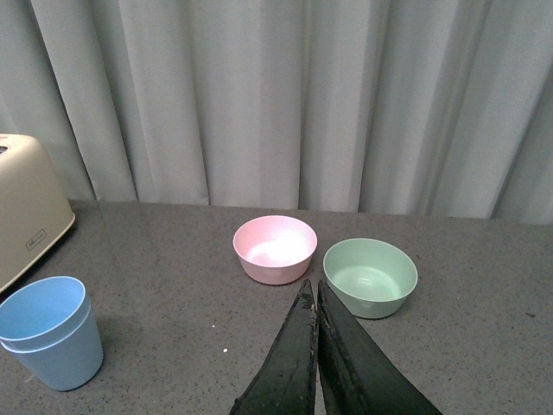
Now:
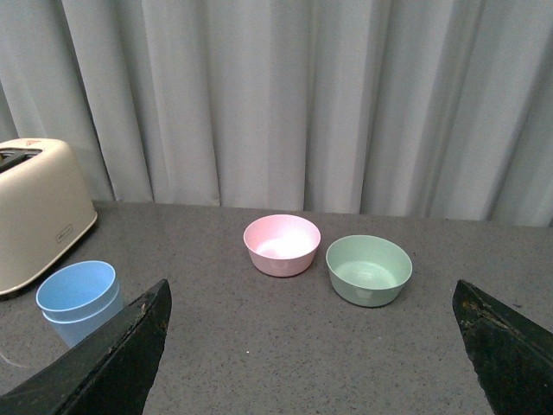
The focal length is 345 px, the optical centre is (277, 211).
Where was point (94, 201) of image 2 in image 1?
[72, 201]
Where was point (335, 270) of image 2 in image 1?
[333, 277]
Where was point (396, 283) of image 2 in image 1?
[400, 293]
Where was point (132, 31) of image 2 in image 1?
[106, 13]
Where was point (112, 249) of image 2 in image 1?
[91, 255]
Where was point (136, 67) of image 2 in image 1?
[112, 54]
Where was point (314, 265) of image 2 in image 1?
[311, 271]
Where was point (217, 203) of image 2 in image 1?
[205, 202]
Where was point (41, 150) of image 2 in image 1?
[6, 148]
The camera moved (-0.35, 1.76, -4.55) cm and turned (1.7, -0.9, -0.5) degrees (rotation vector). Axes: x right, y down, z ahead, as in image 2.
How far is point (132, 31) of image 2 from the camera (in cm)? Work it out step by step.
In image 1: (106, 13)
Lens distortion: small
Without the rotation = (106, 13) rotated by (-1.7, 0.9, 0.5) degrees = (117, 26)
Disparity in x = 117 − 132 = -15 px
Pixels from centre = 117 − 277 = -160 px
Depth = (focal length × move right − pixels from centre × move ahead) ÷ disparity = (345 × (-0.35) − (-160) × (-4.55)) ÷ (-15) = (-120.75 − 728) ÷ (-15) = -848.75 ÷ (-15) = 56.6 cm
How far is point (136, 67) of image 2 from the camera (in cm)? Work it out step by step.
In image 1: (112, 54)
Lens distortion: small
Without the rotation = (112, 54) rotated by (-1.7, 0.9, 0.5) degrees = (122, 66)
Disparity in x = 122 − 136 = -14 px
Pixels from centre = 122 − 277 = -155 px
Depth = (focal length × move right − pixels from centre × move ahead) ÷ disparity = (345 × (-0.35) − (-155) × (-4.55)) ÷ (-14) = (-120.75 − 705.25) ÷ (-14) = -826 ÷ (-14) = 59.0 cm
